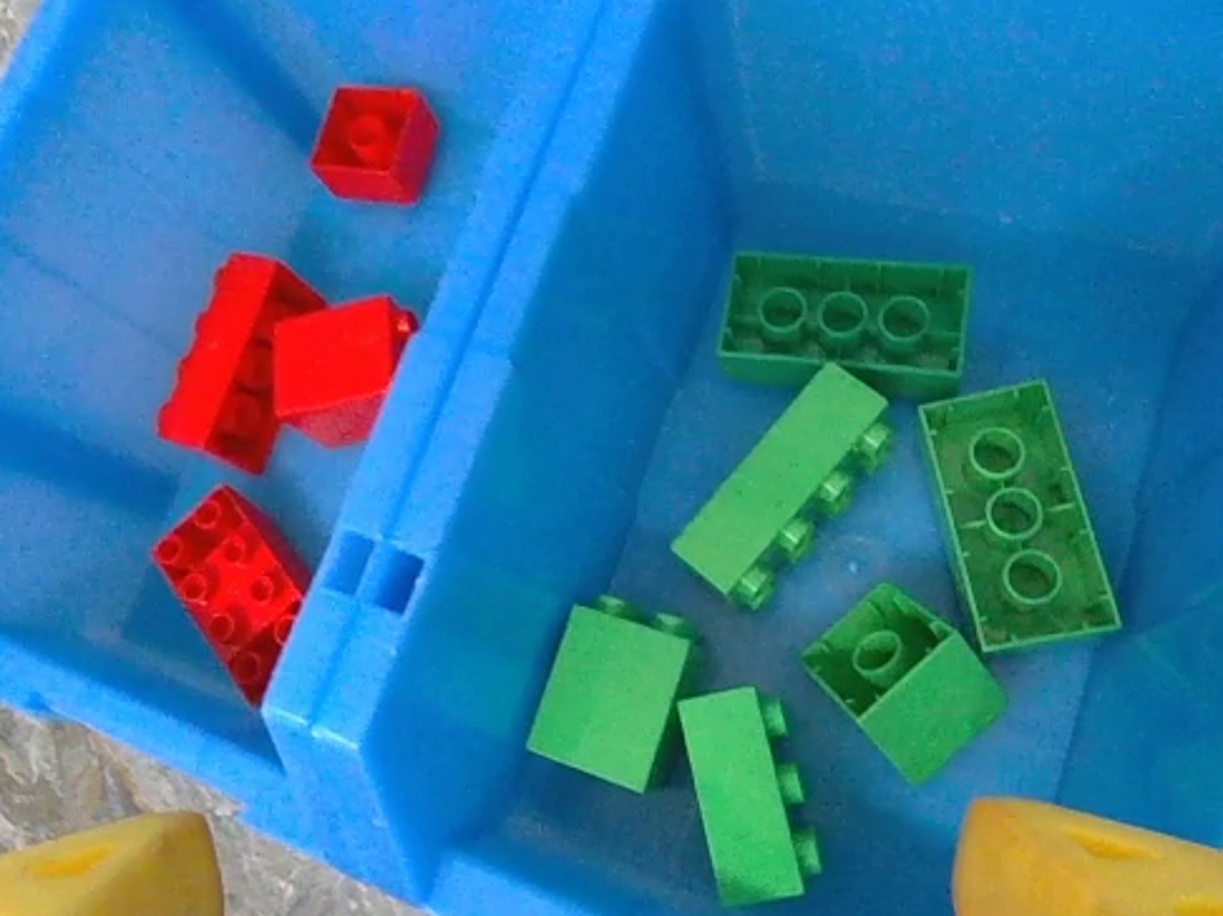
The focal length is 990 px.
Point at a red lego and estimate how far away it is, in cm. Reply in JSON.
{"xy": [381, 129], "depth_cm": 32.3}
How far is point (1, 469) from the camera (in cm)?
27.0
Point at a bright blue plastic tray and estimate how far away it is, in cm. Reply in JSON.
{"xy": [1095, 91], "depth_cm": 22.9}
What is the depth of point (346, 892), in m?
0.283
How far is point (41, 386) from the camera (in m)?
0.275
